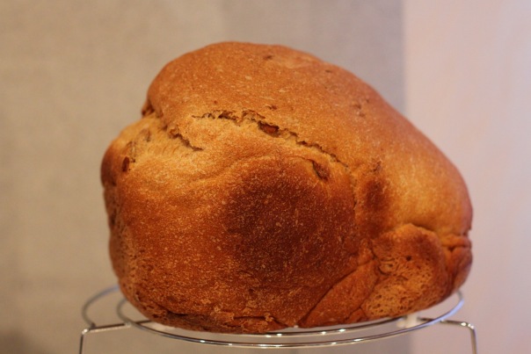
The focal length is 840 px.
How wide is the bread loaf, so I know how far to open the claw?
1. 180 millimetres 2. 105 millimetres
1
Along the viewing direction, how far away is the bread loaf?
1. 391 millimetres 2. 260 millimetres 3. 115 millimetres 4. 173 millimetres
1
